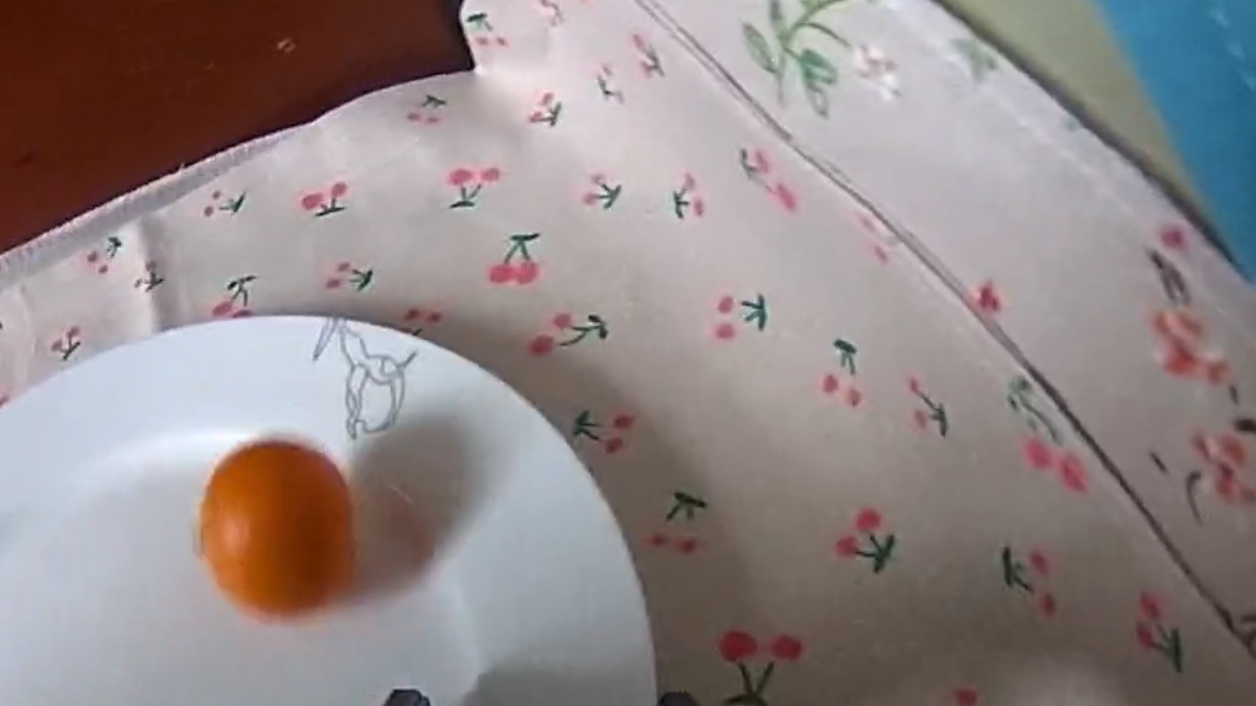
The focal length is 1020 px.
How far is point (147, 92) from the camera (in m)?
0.276
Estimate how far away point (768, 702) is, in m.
0.170
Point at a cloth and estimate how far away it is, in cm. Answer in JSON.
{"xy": [969, 472], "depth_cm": 16.4}
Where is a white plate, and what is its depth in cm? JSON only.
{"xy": [29, 621], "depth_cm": 20.8}
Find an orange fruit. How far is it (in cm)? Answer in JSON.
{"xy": [281, 503], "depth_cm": 18.1}
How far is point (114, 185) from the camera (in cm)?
29.4
